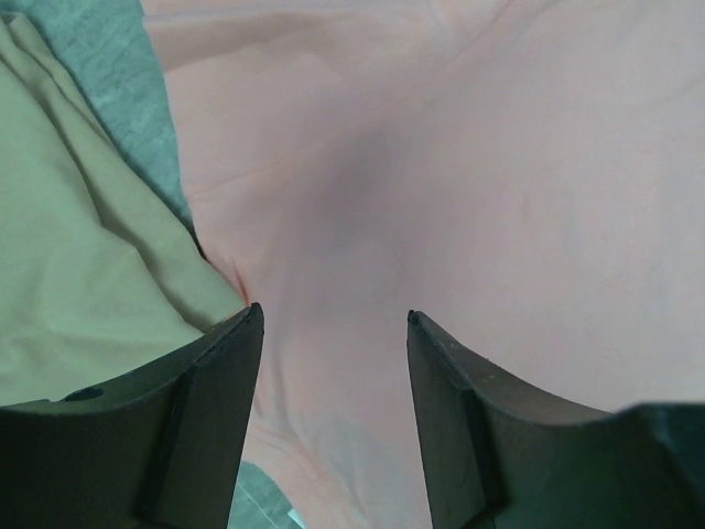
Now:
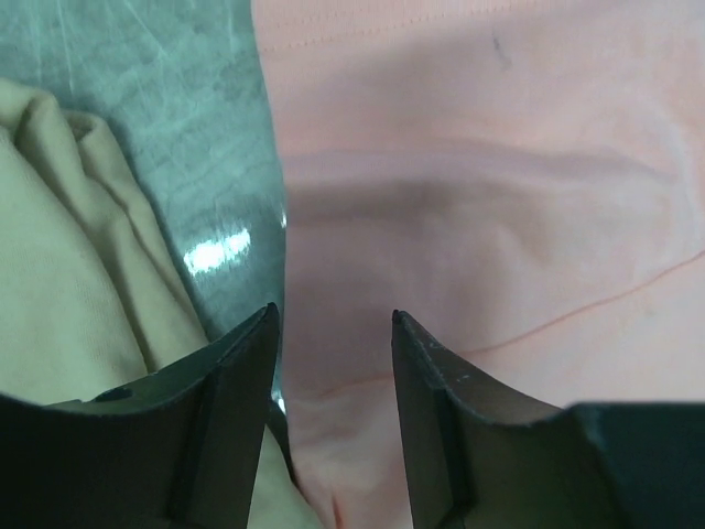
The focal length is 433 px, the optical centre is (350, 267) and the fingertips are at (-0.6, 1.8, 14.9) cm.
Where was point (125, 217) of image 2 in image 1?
[51, 81]
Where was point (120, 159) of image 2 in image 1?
[40, 39]
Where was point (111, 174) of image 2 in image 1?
[34, 48]
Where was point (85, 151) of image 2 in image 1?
[13, 32]
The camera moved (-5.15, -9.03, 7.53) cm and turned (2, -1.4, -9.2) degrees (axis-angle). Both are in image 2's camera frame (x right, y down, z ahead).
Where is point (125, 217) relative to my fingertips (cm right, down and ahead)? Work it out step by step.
Same point in image 1: (51, 81)
Lens distortion: small
With the camera's turn undone = (51, 81) rotated by (-2, 1.4, 9.2) degrees = (102, 58)
Disparity in y = 58 - 217 = -159 px
Pixels from centre = 58 - 267 = -209 px
Depth = (focal length · move down - pixels from centre · move ahead) / disparity = (433 · (-9.03) - (-209) · 7.53) / (-159) = (-3909.99 - (-1573.77)) / (-159) = -2336.22 / (-159) = 14.7 cm
Right of the camera ≈ -7.8 cm
Down from the camera ≈ -1.7 cm
Offset = (right, down, depth) - fingertips = (-7.8, -1.7, 14.7) - (-0.6, 1.8, 14.9) = (-7.2, -3.5, -0.2) cm
Is that point where the fingertips would close? no
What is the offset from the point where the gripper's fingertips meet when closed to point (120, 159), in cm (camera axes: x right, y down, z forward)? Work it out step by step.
Same point in image 1: (40, 39)
Lens distortion: small
With the camera's turn undone = (40, 39) rotated by (-2, 1.4, 9.2) degrees = (99, 17)
Disparity in y = 17 - 159 = -142 px
Pixels from centre = 17 - 267 = -250 px
Depth = (focal length · move down - pixels from centre · move ahead) / disparity = (433 · (-9.03) - (-250) · 7.53) / (-142) = (-3909.99 - (-1882.5)) / (-142) = -2027.49 / (-142) = 14.3 cm
Right of the camera = (x - centre x) · depth / focal length = (120 - 350) · 14.3 / 433 = -7.6 cm
Down from the camera = (y - centre y) · depth / focal length = (159 - 267) · 14.3 / 433 = -3.6 cm
Offset = (right, down, depth) - fingertips = (-7.6, -3.6, 14.3) - (-0.6, 1.8, 14.9) = (-7.0, -5.4, -0.6) cm
Is that point where the fingertips would close? no
